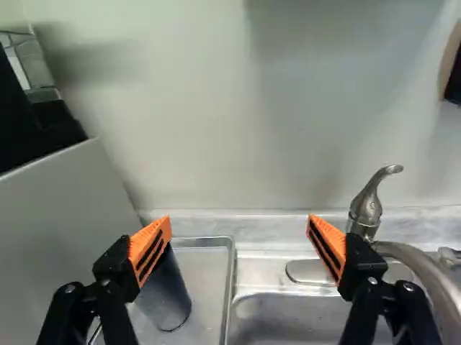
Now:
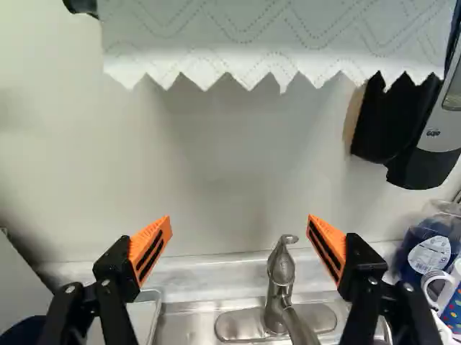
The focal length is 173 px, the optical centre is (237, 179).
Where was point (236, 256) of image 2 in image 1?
[304, 210]
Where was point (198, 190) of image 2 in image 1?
[277, 139]
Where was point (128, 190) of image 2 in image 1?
[214, 139]
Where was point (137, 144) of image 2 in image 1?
[228, 92]
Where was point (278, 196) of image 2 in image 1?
[357, 147]
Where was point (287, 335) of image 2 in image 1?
hidden
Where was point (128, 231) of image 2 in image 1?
[207, 181]
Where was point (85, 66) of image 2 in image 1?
[192, 15]
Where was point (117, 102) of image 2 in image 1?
[216, 50]
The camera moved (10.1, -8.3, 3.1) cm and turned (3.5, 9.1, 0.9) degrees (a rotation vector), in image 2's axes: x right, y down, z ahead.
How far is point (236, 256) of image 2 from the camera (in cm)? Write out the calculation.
Same point in image 1: (304, 210)
Lens distortion: small
With the camera's turn undone = (304, 210) rotated by (-3.5, -9.1, -0.9) degrees = (275, 219)
Parallax in x = 275 - 236 = 39 px
Pixels from centre = 275 - 237 = 38 px
Depth = (focal length × move right - pixels from centre × move ahead) / parallax = (173 × 10.1 - 38 × 3.1) / 39 = (1747.3 - 117.8) / 39 = 1629.5 / 39 = 41.8 cm
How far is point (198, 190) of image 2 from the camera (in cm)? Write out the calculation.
Same point in image 1: (277, 139)
Lens distortion: small
With the camera's turn undone = (277, 139) rotated by (-3.5, -9.1, -0.9) degrees = (248, 150)
Parallax in x = 248 - 198 = 50 px
Pixels from centre = 248 - 237 = 11 px
Depth = (focal length × move right - pixels from centre × move ahead) / parallax = (173 × 10.1 - 11 × 3.1) / 50 = (1747.3 - 34.1) / 50 = 1713.2 / 50 = 34.3 cm
